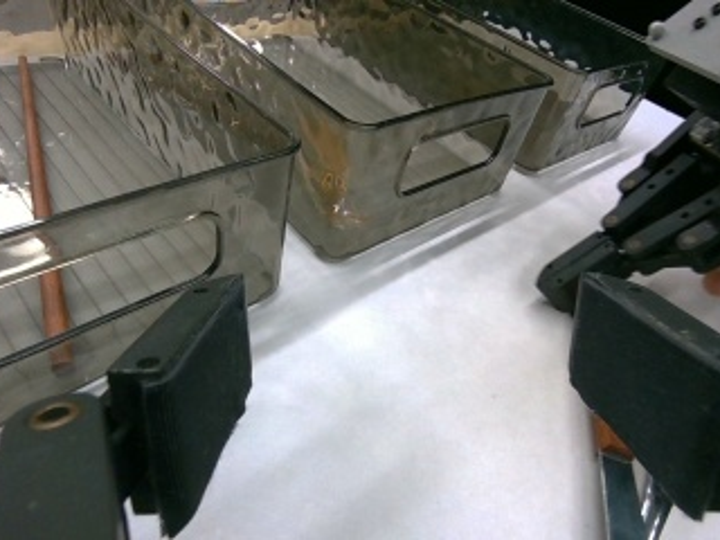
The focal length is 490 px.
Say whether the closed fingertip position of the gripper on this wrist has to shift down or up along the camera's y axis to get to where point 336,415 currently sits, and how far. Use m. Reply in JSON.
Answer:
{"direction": "down", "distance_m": 0.047}

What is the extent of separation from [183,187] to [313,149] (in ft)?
0.262

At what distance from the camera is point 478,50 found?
30.2 centimetres

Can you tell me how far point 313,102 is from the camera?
0.655 ft

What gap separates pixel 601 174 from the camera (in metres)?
0.370

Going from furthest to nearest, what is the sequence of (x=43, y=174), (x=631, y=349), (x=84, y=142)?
1. (x=84, y=142)
2. (x=43, y=174)
3. (x=631, y=349)

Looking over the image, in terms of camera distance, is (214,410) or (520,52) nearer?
(214,410)

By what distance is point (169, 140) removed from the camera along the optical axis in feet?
0.838

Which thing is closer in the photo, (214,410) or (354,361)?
(214,410)

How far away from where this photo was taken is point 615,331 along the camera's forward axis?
0.280ft

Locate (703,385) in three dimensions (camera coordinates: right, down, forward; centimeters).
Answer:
(4.8, 1.6, 6.7)

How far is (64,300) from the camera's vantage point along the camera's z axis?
19.3 cm

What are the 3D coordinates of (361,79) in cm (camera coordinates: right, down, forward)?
(0.1, -15.4, 39.6)

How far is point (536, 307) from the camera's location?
24.9 centimetres

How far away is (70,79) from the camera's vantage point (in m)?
0.318

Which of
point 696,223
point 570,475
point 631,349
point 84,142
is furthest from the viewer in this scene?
point 84,142

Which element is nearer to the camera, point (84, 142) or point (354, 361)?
point (354, 361)

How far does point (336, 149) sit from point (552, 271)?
12.6cm

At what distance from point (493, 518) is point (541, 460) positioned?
0.033m

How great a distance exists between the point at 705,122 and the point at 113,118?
317 mm

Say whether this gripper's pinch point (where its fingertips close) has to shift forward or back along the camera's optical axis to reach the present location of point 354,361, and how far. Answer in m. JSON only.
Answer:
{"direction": "forward", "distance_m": 0.091}

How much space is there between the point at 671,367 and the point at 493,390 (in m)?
0.139

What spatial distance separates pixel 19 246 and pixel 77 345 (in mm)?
46

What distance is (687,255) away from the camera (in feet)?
0.670

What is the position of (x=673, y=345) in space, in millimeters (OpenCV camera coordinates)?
(47, 11, 72)

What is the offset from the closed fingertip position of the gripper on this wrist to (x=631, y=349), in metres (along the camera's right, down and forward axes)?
(0.033, 0.006, -0.032)

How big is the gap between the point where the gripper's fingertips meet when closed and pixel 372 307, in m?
0.115
